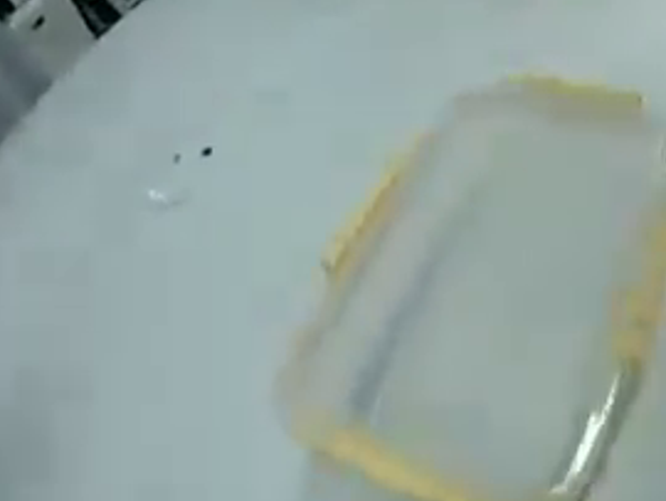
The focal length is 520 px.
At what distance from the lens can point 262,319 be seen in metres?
0.29

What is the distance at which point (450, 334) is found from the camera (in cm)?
23.9

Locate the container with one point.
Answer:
[489,302]

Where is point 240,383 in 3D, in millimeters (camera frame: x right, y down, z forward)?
(-52, 69, 272)

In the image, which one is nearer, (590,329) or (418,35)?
(590,329)

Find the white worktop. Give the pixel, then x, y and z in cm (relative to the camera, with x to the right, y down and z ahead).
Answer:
[144,336], at (-12.7, 5.2, 32.5)

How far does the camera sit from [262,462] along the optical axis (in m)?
0.24

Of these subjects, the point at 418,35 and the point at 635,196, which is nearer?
the point at 635,196

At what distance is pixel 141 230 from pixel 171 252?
0.05 metres

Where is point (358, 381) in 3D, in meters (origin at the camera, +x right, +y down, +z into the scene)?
(0.011, 0.062, 0.245)

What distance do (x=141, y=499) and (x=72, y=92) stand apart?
659 mm

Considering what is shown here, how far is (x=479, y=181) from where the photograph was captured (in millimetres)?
288

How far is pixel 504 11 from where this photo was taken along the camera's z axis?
39.5 centimetres

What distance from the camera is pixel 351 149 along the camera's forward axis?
1.141 ft

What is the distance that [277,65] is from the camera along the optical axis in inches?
18.35

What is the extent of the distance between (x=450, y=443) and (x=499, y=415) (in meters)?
0.02

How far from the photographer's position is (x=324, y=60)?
438mm

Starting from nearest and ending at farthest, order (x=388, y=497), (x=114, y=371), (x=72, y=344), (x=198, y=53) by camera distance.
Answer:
(x=388, y=497) < (x=114, y=371) < (x=72, y=344) < (x=198, y=53)

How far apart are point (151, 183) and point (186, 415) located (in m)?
0.22
